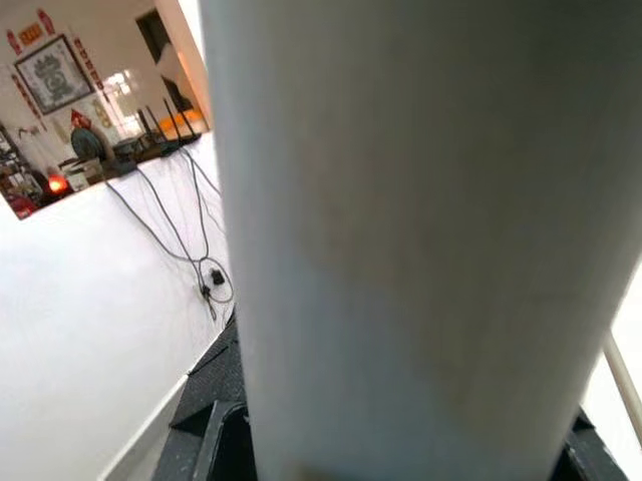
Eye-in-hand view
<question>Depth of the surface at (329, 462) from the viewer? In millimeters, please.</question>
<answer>62 mm</answer>
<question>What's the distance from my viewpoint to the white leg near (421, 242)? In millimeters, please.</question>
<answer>47 mm</answer>
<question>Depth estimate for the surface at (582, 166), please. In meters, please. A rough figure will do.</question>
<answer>0.05 m</answer>
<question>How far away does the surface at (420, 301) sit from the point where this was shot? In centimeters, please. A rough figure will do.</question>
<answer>5 cm</answer>
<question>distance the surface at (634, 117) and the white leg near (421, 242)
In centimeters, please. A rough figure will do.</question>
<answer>3 cm</answer>
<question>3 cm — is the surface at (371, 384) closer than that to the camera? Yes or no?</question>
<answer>No</answer>
